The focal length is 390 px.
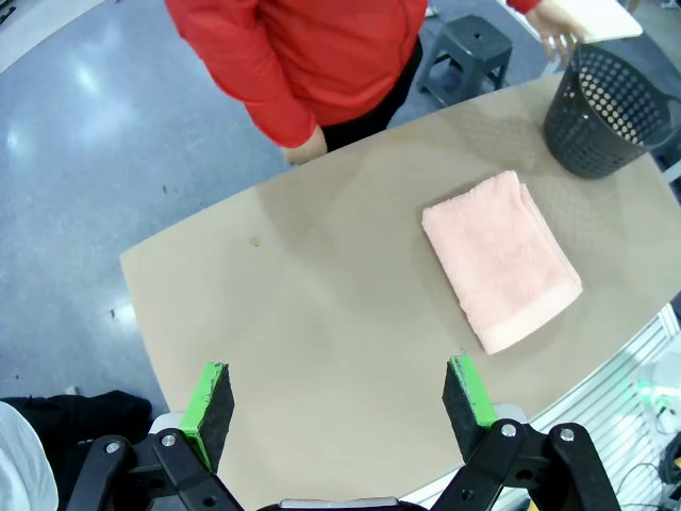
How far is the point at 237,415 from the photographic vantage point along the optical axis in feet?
1.913

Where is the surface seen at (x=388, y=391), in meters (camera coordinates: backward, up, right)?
(-0.594, -0.208, 0.079)

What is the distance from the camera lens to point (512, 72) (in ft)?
6.082

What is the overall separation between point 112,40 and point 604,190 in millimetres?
2790

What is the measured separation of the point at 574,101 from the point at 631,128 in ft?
0.806

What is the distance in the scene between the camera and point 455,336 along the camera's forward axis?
617 mm

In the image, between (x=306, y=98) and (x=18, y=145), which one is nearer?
(x=306, y=98)

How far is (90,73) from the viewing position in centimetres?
189.1

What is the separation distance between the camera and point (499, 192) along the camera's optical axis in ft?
2.004

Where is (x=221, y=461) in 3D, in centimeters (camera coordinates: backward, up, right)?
(-56.2, -33.1, -19.6)

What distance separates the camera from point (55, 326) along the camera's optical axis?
58.62 inches

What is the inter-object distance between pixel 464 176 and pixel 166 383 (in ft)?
2.159

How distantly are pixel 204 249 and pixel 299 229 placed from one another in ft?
0.570

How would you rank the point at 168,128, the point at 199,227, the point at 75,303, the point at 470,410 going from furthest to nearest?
the point at 168,128
the point at 75,303
the point at 199,227
the point at 470,410

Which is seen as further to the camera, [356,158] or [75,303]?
[75,303]

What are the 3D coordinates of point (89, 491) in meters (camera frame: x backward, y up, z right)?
(-0.074, -0.061, -0.067)

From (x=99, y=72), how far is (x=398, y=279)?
236.7 cm

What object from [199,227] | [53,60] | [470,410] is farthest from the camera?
[53,60]

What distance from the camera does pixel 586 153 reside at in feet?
2.015

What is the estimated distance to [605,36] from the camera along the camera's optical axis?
0.852m

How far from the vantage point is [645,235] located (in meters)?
0.666

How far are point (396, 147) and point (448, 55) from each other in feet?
4.014

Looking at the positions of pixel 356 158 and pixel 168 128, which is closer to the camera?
pixel 356 158
